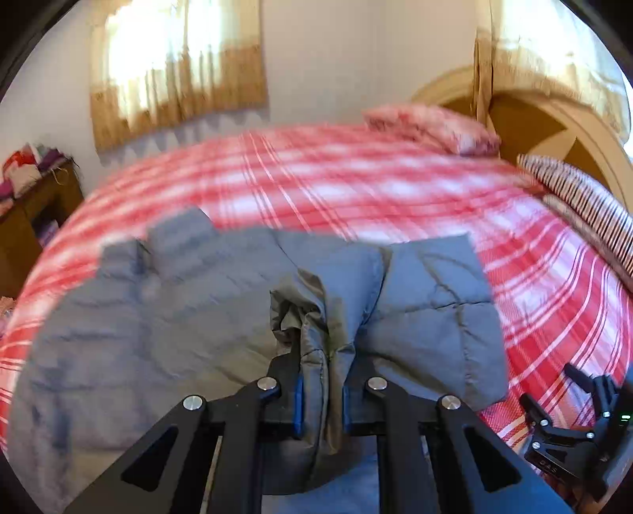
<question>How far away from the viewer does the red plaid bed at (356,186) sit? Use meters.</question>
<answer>0.488 m.</answer>
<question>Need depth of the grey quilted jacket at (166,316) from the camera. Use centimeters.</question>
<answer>21.7 cm.</answer>
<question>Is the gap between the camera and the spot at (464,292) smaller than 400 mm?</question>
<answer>Yes.</answer>
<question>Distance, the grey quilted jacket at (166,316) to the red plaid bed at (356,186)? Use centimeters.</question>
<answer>42.6 cm.</answer>
